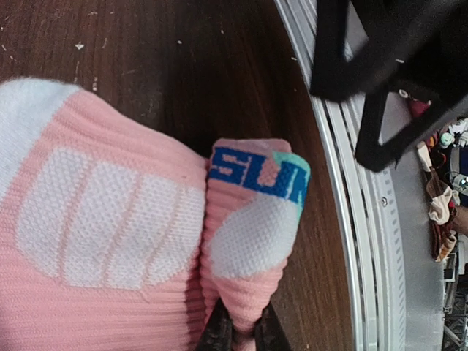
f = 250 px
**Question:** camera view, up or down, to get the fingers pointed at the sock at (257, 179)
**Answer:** Up

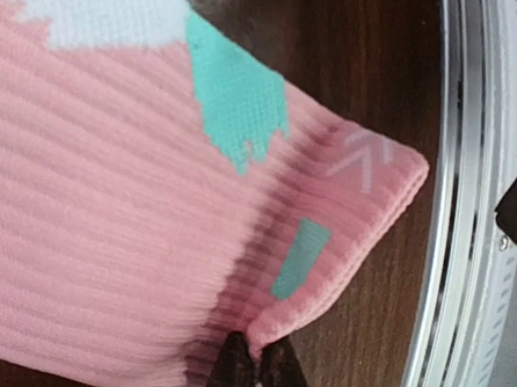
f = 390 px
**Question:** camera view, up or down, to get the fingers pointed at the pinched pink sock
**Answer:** Up

